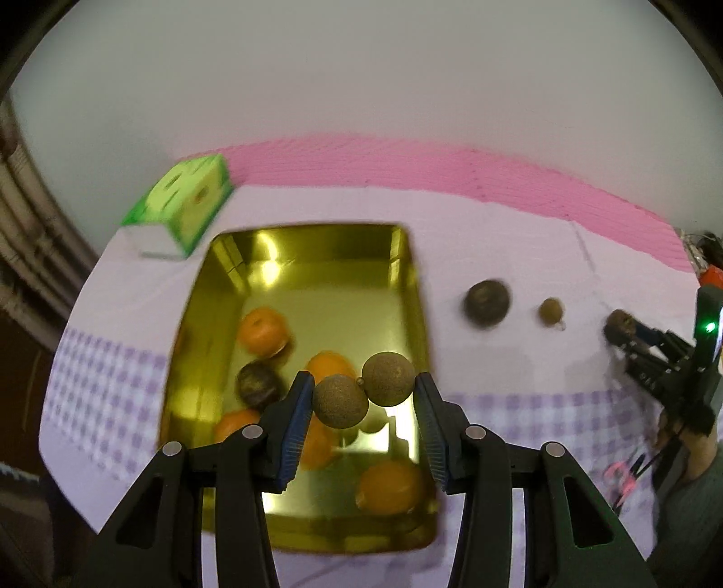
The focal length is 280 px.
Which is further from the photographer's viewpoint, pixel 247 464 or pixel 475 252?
pixel 475 252

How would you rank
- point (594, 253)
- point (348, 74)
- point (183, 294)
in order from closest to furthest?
point (183, 294) → point (594, 253) → point (348, 74)

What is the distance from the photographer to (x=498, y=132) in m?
0.357

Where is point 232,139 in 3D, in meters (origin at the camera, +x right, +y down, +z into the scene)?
(-0.247, -0.319, 0.422)

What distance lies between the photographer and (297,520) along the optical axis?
153 mm

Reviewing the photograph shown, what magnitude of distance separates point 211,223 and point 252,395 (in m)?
0.244

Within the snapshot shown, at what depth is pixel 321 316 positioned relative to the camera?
242 mm

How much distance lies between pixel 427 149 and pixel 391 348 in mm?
346

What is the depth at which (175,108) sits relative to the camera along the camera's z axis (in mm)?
344

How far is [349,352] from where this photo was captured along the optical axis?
22.5 centimetres

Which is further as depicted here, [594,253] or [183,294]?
[594,253]

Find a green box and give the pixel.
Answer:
(181, 204)

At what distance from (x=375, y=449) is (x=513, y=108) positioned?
0.493m

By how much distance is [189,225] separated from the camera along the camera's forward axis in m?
0.274

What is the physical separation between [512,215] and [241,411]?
0.372 metres

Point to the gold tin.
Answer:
(409,272)

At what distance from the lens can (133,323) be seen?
0.777 feet

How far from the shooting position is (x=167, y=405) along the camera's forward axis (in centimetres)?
15.2

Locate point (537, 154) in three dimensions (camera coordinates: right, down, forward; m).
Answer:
(0.313, -0.268, 0.367)
